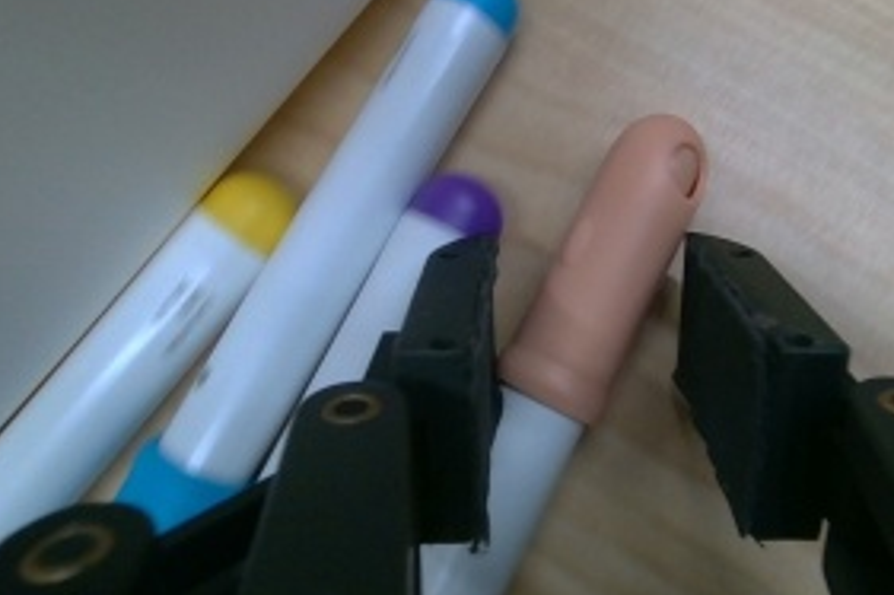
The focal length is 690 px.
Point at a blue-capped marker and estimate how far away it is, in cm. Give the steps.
Location: (198, 466)
Edge pixels: (290, 225), (368, 275)
Size in the image = sqrt((368 - 290)**2 + (275 - 225)**2) = 93 px
Actual size ~ 1.4 cm
Distance = focal length * actual size / size in the image = 690 * 1.4 / 93 = 10.4 cm
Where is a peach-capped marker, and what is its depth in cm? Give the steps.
Location: (564, 354)
Edge pixels: (509, 347), (606, 396)
Size in the image = sqrt((606 - 509)**2 + (396 - 347)**2) = 109 px
Actual size ~ 1.6 cm
Distance = focal length * actual size / size in the image = 690 * 1.6 / 109 = 10.1 cm
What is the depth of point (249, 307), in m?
0.103
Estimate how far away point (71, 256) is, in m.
0.093
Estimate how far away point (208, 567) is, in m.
0.060
